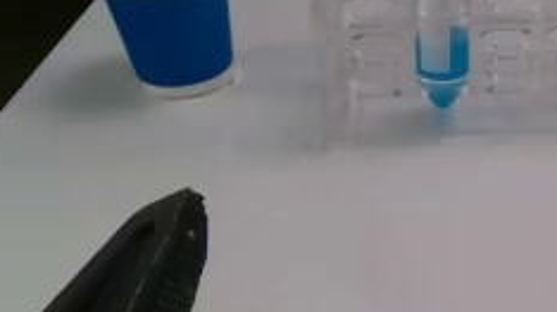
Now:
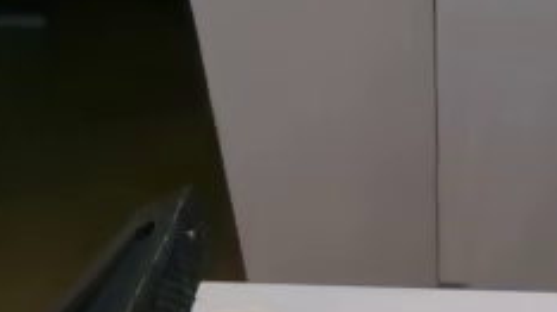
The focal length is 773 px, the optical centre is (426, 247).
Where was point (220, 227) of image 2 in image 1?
hidden
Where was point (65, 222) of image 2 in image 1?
hidden
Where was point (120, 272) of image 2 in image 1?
on the gripper
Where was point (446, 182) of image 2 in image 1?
hidden
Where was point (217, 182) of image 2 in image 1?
hidden
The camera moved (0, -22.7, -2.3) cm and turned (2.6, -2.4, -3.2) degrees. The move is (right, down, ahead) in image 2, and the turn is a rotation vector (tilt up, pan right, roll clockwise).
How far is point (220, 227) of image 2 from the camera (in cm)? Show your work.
Same point in image 1: hidden, so can't triangulate
Estimated depth ≈ 199.4 cm
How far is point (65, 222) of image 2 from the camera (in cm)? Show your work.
Same point in image 1: hidden, so can't triangulate
Estimated depth ≈ 201.7 cm
